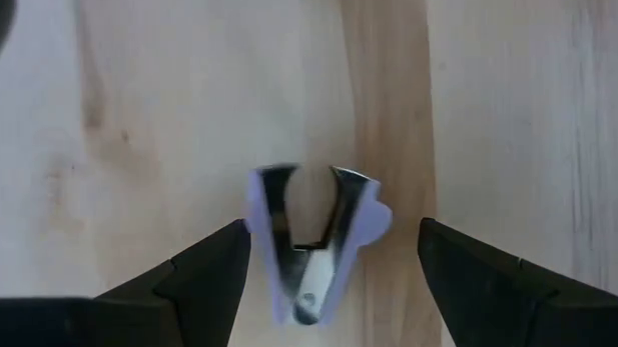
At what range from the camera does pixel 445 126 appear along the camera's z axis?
111 millimetres

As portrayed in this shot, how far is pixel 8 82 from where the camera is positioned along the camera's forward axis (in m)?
0.129

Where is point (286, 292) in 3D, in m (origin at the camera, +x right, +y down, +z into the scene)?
(-0.008, 0.041, 0.111)

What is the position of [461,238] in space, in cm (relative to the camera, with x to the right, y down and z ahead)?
(4.2, 1.8, 8.9)

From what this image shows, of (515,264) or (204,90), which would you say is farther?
(204,90)

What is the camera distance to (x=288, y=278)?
11.1 centimetres

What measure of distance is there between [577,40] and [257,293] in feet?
0.456

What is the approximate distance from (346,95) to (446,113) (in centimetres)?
3.5

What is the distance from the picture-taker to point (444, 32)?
109mm

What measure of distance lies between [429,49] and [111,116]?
12.0cm

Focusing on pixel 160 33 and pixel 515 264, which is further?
pixel 160 33

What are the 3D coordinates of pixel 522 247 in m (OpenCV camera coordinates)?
(0.073, 0.025, 0.110)

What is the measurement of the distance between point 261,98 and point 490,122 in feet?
0.260

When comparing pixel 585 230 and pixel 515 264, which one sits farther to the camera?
pixel 585 230

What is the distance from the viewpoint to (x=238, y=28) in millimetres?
117

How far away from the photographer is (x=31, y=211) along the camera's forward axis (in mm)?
131

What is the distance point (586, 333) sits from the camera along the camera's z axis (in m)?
0.050

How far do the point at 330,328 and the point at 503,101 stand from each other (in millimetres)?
100

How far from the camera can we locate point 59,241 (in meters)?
0.130

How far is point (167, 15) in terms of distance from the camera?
120mm
